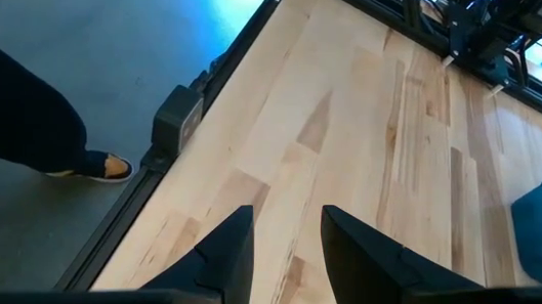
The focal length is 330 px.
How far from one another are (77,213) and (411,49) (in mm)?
1049

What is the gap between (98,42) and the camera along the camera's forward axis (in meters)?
1.418

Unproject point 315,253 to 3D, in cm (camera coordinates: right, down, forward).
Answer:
(4.1, 9.6, 31.2)

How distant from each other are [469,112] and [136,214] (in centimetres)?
52.9

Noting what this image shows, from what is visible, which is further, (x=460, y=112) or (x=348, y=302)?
(x=460, y=112)

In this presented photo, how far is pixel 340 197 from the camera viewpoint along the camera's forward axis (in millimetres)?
360

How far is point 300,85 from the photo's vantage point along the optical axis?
436mm

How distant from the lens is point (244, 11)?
1909 mm

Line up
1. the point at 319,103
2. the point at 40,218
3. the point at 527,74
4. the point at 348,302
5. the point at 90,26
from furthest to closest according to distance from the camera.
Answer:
the point at 90,26 > the point at 40,218 > the point at 527,74 > the point at 319,103 > the point at 348,302

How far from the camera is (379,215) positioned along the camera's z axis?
0.365 meters

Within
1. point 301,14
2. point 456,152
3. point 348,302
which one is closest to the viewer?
point 348,302

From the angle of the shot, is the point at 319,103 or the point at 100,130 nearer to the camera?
the point at 319,103

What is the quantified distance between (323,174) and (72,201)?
99.5 cm

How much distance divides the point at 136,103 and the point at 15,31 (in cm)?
56.3

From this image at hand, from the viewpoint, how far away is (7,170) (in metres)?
1.033

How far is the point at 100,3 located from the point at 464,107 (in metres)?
1.623

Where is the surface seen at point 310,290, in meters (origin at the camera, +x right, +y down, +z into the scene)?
(0.035, 0.122, 0.291)

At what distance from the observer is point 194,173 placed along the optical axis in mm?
312

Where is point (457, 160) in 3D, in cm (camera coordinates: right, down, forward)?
(25.9, 1.2, 46.9)

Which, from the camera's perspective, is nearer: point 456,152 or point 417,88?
point 456,152

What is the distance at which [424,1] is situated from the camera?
71.8 centimetres

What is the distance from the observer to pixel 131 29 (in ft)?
5.008

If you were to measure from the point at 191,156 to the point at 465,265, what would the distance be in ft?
1.059
